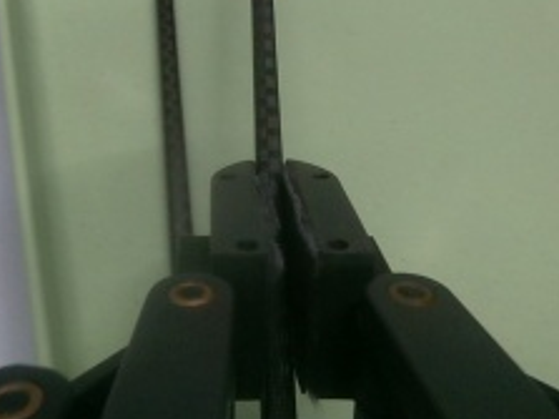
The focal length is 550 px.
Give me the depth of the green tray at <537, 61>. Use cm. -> Approximately 19.0 centimetres
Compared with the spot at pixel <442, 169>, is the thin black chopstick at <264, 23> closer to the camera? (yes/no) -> Yes
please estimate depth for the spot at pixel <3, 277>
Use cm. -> Approximately 11.3 centimetres
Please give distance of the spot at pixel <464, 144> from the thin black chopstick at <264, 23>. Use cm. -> Approximately 7.9 centimetres
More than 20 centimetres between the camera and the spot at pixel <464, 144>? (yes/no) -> No
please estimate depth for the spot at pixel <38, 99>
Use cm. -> Approximately 12.5 centimetres
